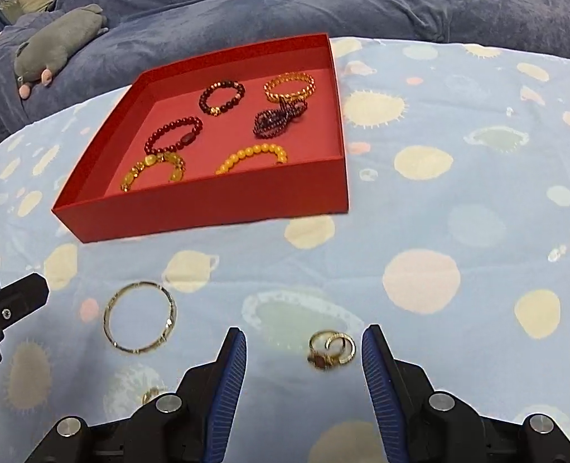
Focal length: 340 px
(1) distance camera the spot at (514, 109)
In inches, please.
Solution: 11.2 in
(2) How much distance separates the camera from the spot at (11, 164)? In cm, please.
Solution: 46.6 cm
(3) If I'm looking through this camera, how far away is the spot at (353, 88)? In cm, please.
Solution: 34.2 cm
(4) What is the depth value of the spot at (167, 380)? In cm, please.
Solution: 19.0 cm
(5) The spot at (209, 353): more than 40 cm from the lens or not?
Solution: no
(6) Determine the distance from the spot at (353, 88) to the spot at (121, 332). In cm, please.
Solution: 31.5 cm
